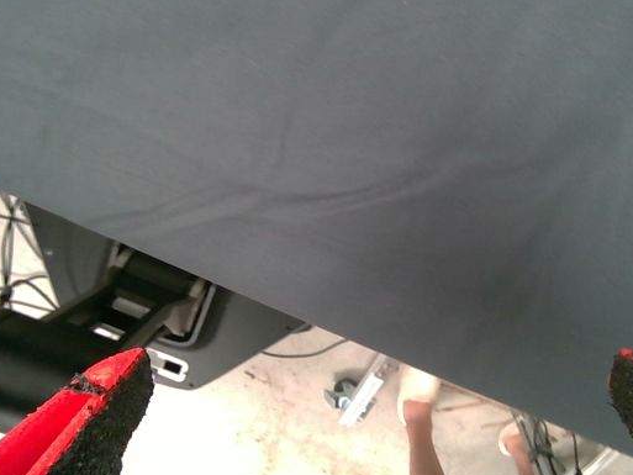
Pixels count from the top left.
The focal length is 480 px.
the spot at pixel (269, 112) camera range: 10 inches
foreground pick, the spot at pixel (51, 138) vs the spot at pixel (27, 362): the spot at pixel (51, 138)
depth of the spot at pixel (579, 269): 10 inches
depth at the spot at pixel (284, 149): 10 inches
